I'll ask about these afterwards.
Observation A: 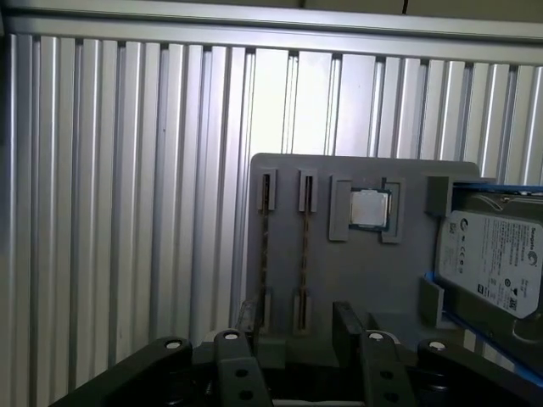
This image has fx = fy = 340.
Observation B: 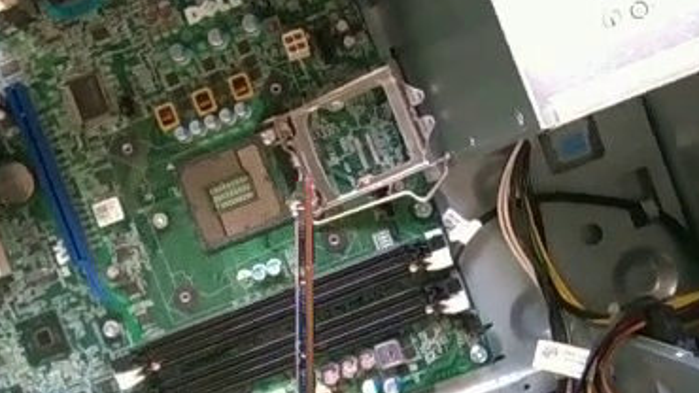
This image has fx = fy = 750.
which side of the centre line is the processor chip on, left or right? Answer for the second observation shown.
Left

